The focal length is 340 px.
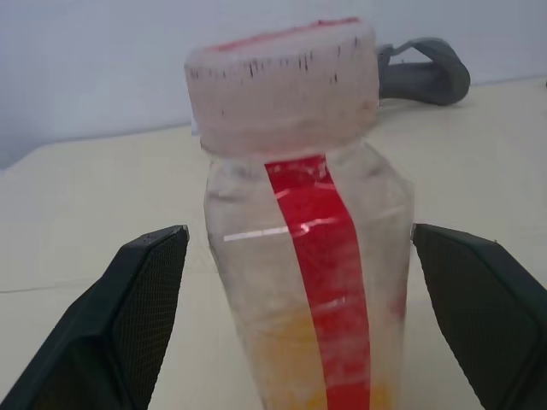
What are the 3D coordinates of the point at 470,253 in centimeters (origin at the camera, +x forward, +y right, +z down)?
(7.4, 4.3, 1.0)

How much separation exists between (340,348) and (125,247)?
0.187 feet

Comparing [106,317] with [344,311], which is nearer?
[106,317]

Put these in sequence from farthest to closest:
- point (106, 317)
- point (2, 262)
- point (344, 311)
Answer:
point (2, 262)
point (344, 311)
point (106, 317)

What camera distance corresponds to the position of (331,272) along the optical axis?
75 mm

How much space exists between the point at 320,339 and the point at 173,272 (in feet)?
0.135

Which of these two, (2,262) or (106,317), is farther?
(2,262)

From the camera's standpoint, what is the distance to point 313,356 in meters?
0.082

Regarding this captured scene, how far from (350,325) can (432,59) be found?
0.482 m

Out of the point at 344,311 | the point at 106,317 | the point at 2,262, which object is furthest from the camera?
the point at 2,262

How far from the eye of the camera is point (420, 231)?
9.8 cm

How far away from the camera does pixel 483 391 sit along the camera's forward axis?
7.0cm

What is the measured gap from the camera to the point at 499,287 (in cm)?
6.5

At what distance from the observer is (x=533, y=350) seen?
59 mm

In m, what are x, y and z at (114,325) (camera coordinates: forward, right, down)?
(0.058, -0.028, 0.021)

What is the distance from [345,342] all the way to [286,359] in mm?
15

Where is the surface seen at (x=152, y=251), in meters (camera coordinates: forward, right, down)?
(0.075, -0.027, 0.010)

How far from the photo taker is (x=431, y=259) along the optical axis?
9.2 cm

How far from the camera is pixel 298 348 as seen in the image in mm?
82

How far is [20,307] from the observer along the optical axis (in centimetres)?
26.5

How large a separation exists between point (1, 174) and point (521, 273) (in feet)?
2.390

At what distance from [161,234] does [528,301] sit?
82 mm

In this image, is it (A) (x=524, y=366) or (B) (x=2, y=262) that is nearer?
(A) (x=524, y=366)
